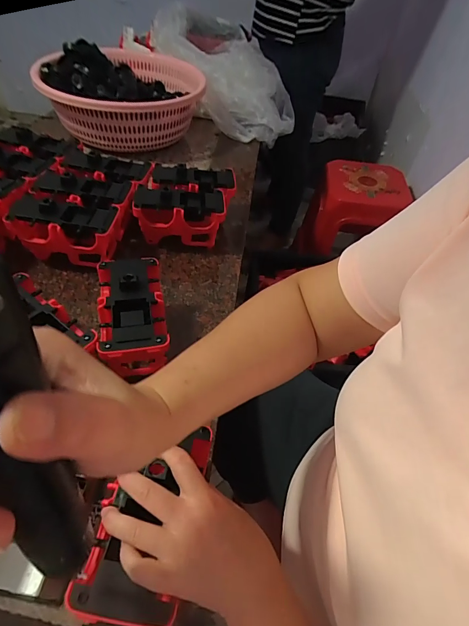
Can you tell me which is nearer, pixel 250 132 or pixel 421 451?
pixel 421 451

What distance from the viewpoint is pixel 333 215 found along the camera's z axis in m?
1.22

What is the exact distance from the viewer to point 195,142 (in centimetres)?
94.3

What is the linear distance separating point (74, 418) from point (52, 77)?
94.4 cm

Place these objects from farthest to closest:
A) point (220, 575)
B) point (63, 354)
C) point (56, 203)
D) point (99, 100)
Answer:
point (99, 100)
point (56, 203)
point (220, 575)
point (63, 354)

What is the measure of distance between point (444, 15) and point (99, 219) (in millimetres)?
1493

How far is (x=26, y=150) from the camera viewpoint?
0.66 metres

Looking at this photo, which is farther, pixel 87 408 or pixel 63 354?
pixel 63 354

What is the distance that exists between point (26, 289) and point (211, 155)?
64.7 cm

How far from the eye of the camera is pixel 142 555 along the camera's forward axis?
26.1 centimetres

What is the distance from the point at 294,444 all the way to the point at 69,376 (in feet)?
1.64

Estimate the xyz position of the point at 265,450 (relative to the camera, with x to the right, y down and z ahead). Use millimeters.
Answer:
(51, 227, 585)

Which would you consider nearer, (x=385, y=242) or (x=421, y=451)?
(x=421, y=451)

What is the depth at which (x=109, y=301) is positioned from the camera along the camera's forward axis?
17.23 inches

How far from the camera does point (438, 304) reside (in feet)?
0.69

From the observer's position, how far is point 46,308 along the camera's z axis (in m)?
0.42

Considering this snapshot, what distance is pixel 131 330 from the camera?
413 mm

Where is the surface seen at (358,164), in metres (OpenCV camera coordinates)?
(0.464, -0.552, 1.320)

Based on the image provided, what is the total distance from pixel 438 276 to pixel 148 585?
28.7 centimetres

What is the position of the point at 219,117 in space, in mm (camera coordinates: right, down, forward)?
(-40, -517, 939)

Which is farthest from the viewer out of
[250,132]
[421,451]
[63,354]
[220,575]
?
[250,132]

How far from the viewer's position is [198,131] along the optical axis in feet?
3.30

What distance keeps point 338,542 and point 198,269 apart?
46.7 centimetres
